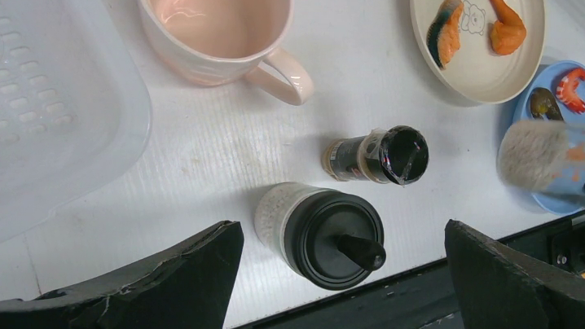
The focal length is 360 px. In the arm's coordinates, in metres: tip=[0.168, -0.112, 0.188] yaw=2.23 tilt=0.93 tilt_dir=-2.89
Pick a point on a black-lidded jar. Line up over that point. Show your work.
Black-lidded jar: pixel (318, 224)
Going straight down, the gripper lands at: (249, 197)
Error right in the image: about 0.016 m
Error up in the image: about -0.009 m
Image right, in the arm's axes = (cos(yaw), sin(yaw)) = (cos(2.23), sin(2.23)) = (-0.612, 0.790)
Image up, in the arm's axes = (-sin(yaw), cos(yaw)) = (-0.790, -0.612)
Move = error right * image right + error up * image up = 0.016 * (-0.612, 0.790) + (-0.009) * (-0.790, -0.612) = (-0.003, 0.018) m
Target = tip + move = (0.168, -0.112) + (-0.003, 0.018) = (0.165, -0.094) m
Length of the move = sqrt((-0.003)^2 + 0.018^2) = 0.018 m
Lined up before moving (within 0.02 m)? 0.018 < 0.02, so yes
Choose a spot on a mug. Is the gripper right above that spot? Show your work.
Mug: pixel (217, 27)
Going straight down, the gripper lands at: (249, 197)
Error right in the image: about -0.026 m
Error up in the image: about 0.136 m
Image right, in the arm's axes = (cos(yaw), sin(yaw)) = (cos(2.23), sin(2.23)) = (-0.612, 0.790)
Image up, in the arm's axes = (-sin(yaw), cos(yaw)) = (-0.790, -0.612)
Move = error right * image right + error up * image up = -0.026 * (-0.612, 0.790) + 0.136 * (-0.790, -0.612) = (-0.092, -0.104) m
Target = tip + move = (0.168, -0.112) + (-0.092, -0.104) = (0.076, -0.216) m
Length of the move = sqrt((-0.092)^2 + (-0.104)^2) = 0.139 m
Lined up (within 0.02 m)? 0.139 >= 0.02, so no
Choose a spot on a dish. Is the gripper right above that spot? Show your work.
Dish: pixel (488, 77)
Going straight down, the gripper lands at: (249, 197)
Error right in the image: about 0.275 m
Error up in the image: about 0.131 m
Image right, in the arm's axes = (cos(yaw), sin(yaw)) = (cos(2.23), sin(2.23)) = (-0.612, 0.790)
Image up, in the arm's axes = (-sin(yaw), cos(yaw)) = (-0.790, -0.612)
Move = error right * image right + error up * image up = 0.275 * (-0.612, 0.790) + 0.131 * (-0.790, -0.612) = (-0.272, 0.137) m
Target = tip + move = (0.168, -0.112) + (-0.272, 0.137) = (-0.104, 0.025) m
Length of the move = sqrt((-0.272)^2 + 0.137^2) = 0.305 m
Lined up (within 0.02 m)? 0.305 >= 0.02, so no
